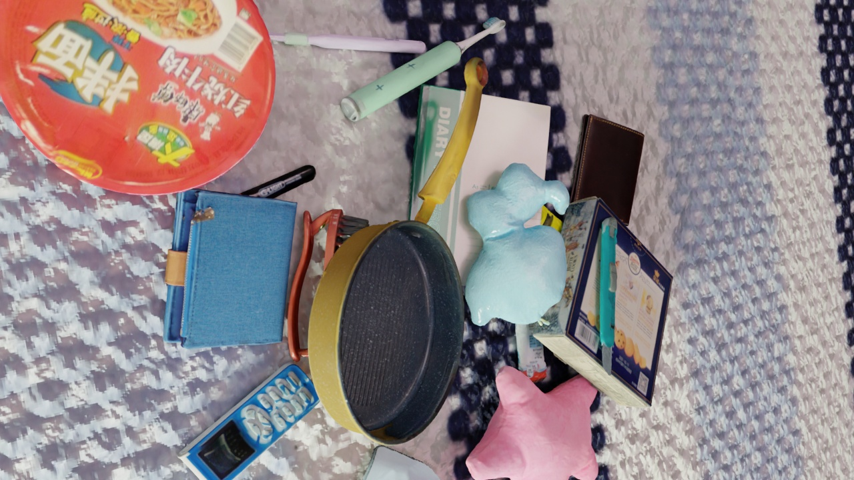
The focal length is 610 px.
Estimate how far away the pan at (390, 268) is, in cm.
55.9
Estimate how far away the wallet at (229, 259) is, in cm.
53.1
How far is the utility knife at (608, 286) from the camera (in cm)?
66.3
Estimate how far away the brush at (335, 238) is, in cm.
57.1
